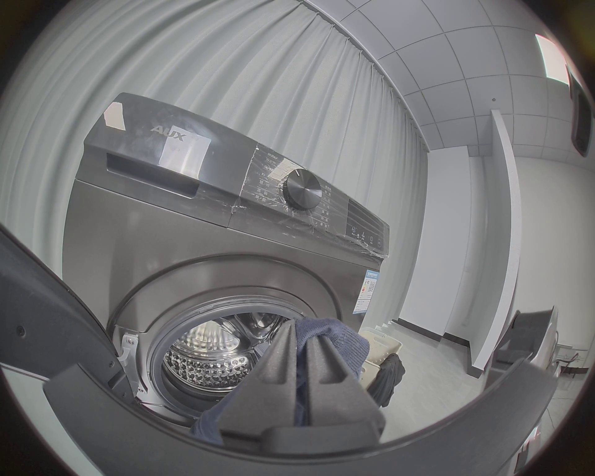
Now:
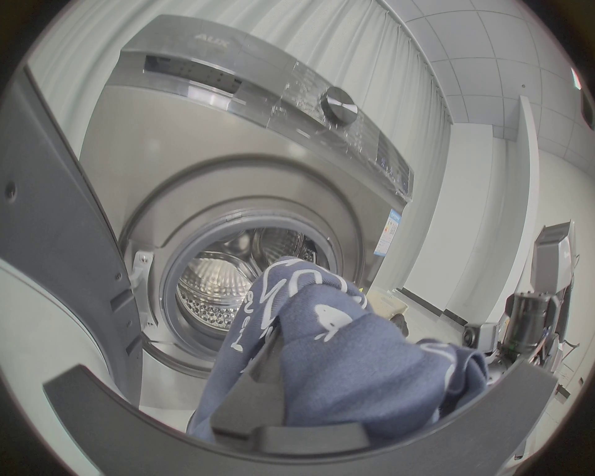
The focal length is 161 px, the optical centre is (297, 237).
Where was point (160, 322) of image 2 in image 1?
[149, 389]
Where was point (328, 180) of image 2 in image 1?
[296, 263]
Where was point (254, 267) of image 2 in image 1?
[240, 324]
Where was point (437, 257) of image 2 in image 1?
[428, 284]
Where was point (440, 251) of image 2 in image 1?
[431, 277]
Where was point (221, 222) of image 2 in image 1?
[196, 314]
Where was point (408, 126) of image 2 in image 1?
[386, 164]
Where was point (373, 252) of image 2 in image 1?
[352, 312]
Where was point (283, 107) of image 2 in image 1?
[243, 205]
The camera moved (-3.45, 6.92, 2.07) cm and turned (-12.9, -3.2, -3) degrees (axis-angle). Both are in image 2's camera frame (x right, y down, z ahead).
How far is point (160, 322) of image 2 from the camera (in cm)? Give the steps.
In image 1: (149, 389)
Lens distortion: too large to triangulate
Estimated depth ≈ 18.2 cm
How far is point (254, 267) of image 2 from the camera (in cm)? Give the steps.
In image 1: (240, 324)
Lens distortion: too large to triangulate
Estimated depth ≈ 56.0 cm
